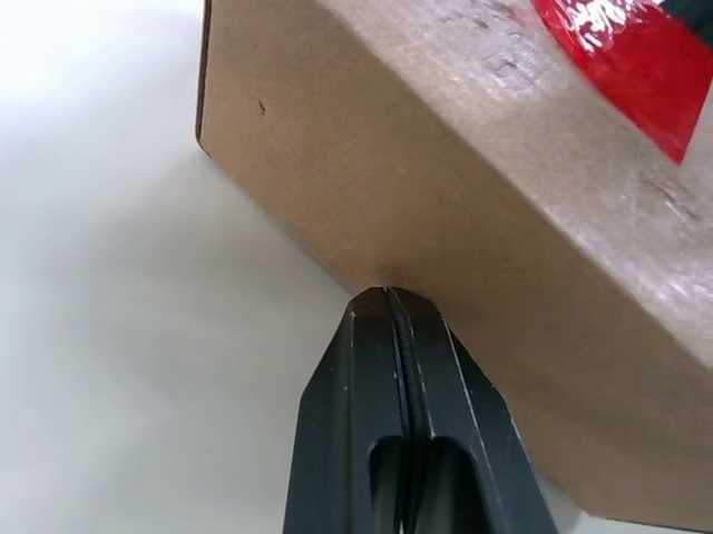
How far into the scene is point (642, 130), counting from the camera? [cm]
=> 7.9 cm.
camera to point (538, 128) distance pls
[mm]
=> 72 mm.
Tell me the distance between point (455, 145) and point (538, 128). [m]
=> 0.016 m.
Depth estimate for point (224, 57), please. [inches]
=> 3.5 in.
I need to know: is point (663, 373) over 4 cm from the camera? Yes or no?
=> Yes.
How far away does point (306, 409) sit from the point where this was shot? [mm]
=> 62 mm.
